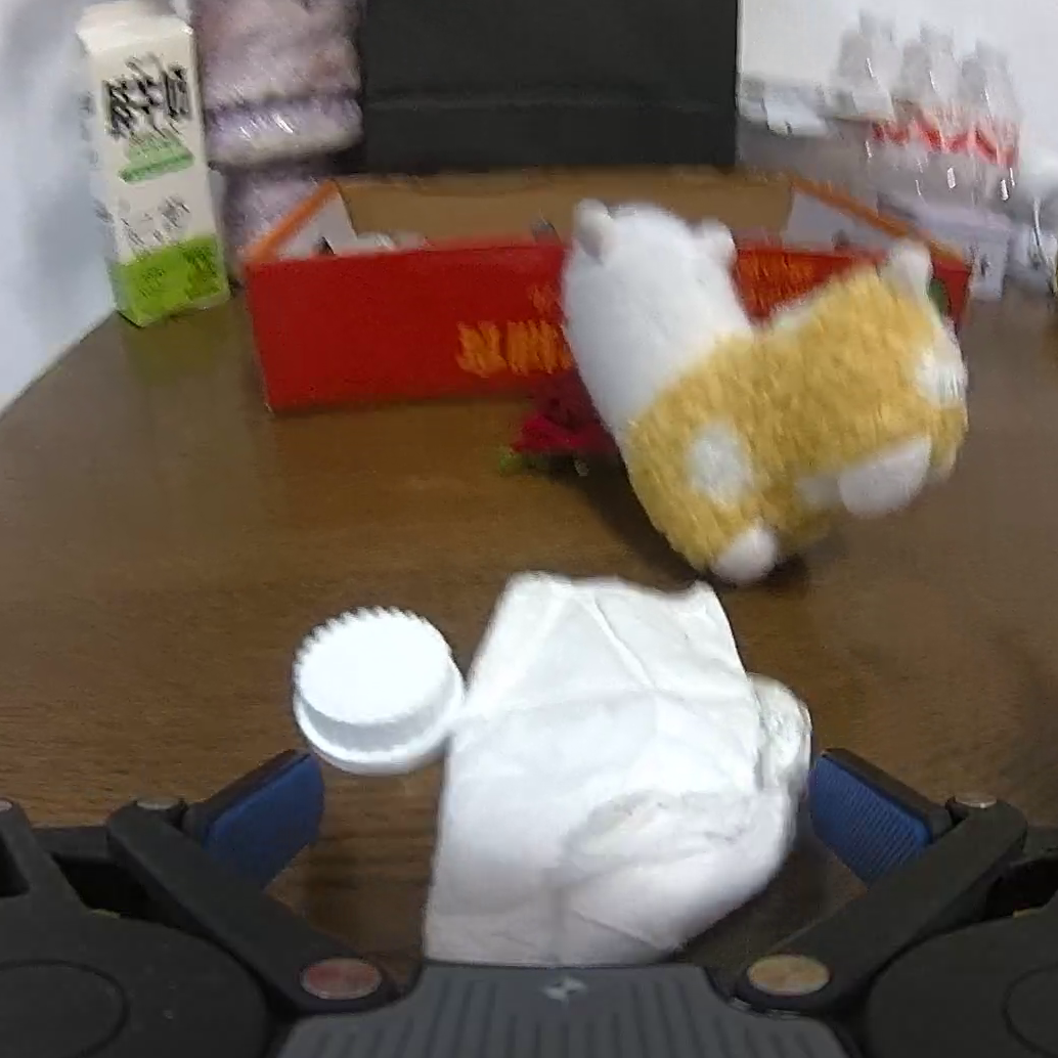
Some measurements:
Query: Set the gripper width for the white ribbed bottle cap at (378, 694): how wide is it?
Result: 4.0 centimetres
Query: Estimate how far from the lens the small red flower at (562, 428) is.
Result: 26.4 centimetres
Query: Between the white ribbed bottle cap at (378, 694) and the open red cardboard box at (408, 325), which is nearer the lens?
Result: the white ribbed bottle cap
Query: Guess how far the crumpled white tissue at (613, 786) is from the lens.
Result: 14.0 centimetres
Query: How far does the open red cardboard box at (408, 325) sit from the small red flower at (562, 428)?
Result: 8.7 centimetres
